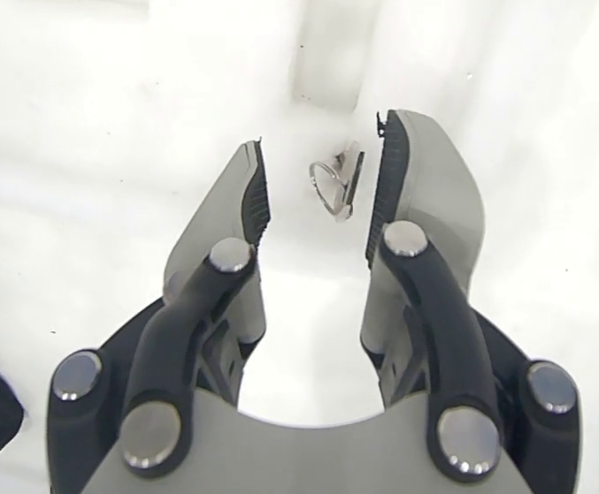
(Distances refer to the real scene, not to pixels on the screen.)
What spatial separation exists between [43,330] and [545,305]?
0.298 meters

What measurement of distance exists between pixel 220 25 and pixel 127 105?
5.6cm

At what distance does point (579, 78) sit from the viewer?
142 mm

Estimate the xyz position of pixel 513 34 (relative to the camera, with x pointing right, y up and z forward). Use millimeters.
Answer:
(75, 73, 132)

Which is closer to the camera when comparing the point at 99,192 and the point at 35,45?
the point at 35,45

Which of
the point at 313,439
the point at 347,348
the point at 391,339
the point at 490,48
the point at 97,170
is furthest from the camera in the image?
the point at 347,348

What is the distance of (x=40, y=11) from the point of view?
139mm

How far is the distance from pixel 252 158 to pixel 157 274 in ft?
0.488

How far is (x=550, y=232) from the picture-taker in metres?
0.187

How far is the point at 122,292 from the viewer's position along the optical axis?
258mm

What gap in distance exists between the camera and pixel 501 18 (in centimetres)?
12.8

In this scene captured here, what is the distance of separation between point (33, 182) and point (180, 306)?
177mm

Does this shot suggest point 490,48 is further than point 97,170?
No

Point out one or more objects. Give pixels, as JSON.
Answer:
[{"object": "key", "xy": [337, 176]}]

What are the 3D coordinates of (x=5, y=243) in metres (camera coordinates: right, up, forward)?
(-0.167, 0.002, 0.248)

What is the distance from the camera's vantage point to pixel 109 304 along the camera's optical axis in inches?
10.45

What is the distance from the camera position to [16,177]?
0.213 metres

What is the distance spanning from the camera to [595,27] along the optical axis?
0.424ft
